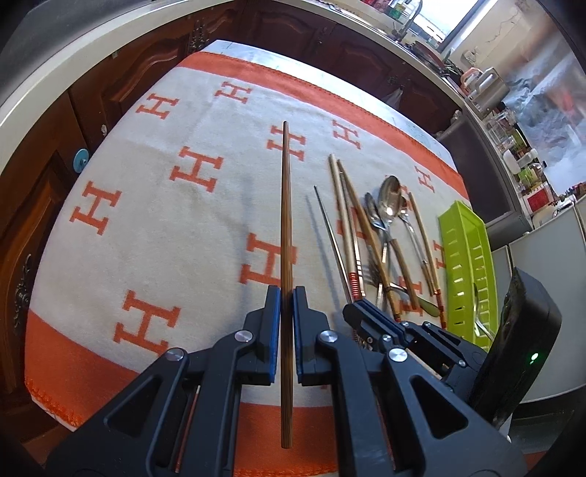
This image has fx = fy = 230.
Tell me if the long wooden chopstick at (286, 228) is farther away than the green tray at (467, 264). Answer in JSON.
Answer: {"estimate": false}
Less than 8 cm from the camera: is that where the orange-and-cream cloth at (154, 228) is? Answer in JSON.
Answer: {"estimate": false}
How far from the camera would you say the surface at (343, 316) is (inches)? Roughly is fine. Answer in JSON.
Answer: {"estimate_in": 7}
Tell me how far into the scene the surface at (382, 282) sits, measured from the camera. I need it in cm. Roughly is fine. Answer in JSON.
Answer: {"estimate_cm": 22}
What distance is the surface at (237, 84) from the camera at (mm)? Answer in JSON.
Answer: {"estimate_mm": 277}
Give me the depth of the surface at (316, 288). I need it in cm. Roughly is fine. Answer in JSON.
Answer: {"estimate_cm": 20}
